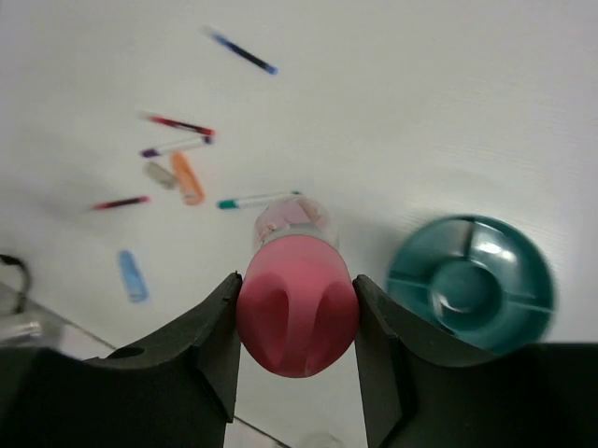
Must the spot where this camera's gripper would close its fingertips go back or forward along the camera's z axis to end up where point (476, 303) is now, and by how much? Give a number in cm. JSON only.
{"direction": "forward", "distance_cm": 19.5}

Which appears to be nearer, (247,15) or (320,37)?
(320,37)

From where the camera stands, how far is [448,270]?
0.35 metres

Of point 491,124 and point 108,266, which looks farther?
point 108,266

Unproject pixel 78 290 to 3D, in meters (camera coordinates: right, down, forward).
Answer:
(-0.384, 0.105, 0.616)

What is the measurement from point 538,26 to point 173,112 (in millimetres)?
487

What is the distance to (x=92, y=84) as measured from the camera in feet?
2.00

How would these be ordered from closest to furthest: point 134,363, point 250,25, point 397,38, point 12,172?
point 134,363 < point 397,38 < point 250,25 < point 12,172

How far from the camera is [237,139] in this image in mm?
522

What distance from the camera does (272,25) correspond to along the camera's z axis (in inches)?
19.94

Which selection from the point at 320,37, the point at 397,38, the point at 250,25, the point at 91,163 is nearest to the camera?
the point at 397,38

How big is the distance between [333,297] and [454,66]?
1.327 feet

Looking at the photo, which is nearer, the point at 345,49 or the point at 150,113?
the point at 345,49

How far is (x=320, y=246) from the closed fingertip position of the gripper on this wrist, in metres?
0.02

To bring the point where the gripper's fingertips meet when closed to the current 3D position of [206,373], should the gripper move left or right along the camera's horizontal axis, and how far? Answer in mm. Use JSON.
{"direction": "left", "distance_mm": 20}

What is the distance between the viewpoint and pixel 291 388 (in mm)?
492

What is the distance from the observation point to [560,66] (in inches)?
15.58

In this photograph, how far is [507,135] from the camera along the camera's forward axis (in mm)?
412

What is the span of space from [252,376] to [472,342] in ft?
1.00

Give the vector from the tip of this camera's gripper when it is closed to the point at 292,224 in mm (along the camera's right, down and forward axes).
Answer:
(-3, -24, 26)

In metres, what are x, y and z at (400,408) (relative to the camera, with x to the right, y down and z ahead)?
(0.020, 0.037, 0.076)

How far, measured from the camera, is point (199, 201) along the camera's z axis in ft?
1.76

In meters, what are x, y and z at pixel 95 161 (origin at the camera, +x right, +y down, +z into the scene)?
(-0.349, -0.113, 0.607)

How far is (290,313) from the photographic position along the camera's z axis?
12.7 centimetres

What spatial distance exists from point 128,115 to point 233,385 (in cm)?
58.5

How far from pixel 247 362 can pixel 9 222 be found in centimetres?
53.0

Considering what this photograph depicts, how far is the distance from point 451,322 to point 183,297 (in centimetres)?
38.0
